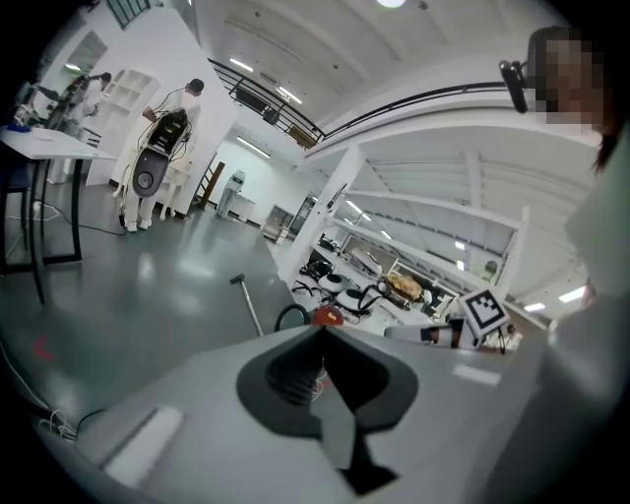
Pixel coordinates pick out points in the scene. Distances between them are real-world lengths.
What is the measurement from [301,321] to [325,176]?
4.88 meters

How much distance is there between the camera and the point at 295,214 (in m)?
5.94

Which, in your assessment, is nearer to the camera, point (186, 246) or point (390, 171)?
point (186, 246)

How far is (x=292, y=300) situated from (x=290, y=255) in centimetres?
73.6

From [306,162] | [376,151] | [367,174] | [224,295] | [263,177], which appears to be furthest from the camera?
[263,177]

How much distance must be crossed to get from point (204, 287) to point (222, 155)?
4.64 metres

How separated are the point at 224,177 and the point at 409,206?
513.7 centimetres

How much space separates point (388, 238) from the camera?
1.19 m

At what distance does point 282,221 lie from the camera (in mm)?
5725

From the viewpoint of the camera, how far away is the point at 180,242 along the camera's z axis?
1.49 m

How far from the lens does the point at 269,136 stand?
11.303 ft

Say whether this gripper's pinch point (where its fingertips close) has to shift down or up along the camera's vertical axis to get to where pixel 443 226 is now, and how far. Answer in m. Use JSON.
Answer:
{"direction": "up", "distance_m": 0.299}

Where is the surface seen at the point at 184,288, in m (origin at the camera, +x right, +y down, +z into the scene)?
(-1.122, 0.315, 0.977)

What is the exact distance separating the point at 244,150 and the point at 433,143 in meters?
5.14

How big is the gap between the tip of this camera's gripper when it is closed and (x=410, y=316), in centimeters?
108.5

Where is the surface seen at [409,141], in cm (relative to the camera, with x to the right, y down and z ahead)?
(105.3, -127.2, 131.7)

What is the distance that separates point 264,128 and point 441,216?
458.3 cm

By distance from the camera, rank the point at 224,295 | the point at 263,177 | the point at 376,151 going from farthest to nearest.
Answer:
the point at 263,177, the point at 376,151, the point at 224,295

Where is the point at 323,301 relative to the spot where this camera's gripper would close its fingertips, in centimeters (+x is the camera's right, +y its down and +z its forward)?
(4.2, 46.4, 136.5)

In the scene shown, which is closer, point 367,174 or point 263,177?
point 367,174

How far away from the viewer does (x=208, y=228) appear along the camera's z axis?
243.5 cm

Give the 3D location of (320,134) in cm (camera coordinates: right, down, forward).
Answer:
(6.0, -376.9, 404.7)

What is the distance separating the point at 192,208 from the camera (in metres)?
2.87

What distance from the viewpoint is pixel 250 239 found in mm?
3364

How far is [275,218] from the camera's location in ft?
18.13

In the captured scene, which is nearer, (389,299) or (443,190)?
(389,299)

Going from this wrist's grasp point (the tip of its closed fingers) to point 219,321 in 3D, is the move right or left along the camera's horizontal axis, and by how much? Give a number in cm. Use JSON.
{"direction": "left", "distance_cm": 75.7}
